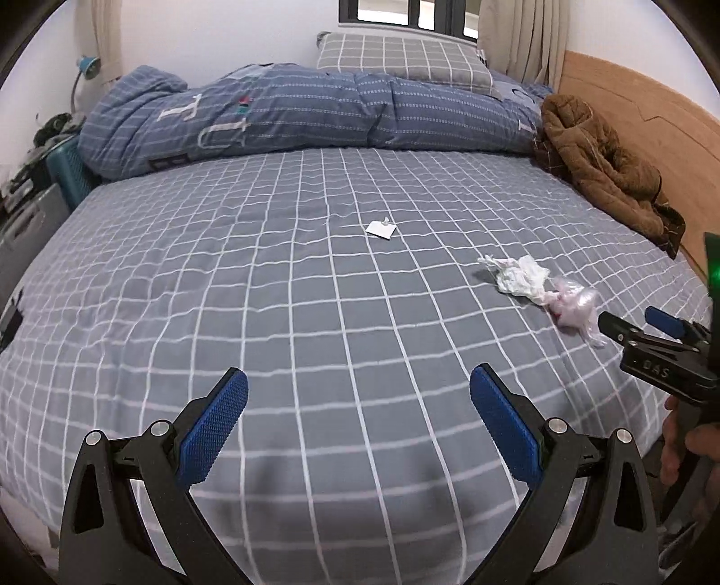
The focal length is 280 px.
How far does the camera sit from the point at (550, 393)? 20.1 centimeters
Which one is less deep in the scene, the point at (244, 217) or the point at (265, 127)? the point at (244, 217)
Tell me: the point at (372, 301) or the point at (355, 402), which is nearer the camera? the point at (355, 402)
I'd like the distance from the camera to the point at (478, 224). 40.9 centimeters
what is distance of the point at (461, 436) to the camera 18.1 centimeters
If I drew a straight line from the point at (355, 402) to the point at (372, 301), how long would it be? 11.0 centimeters
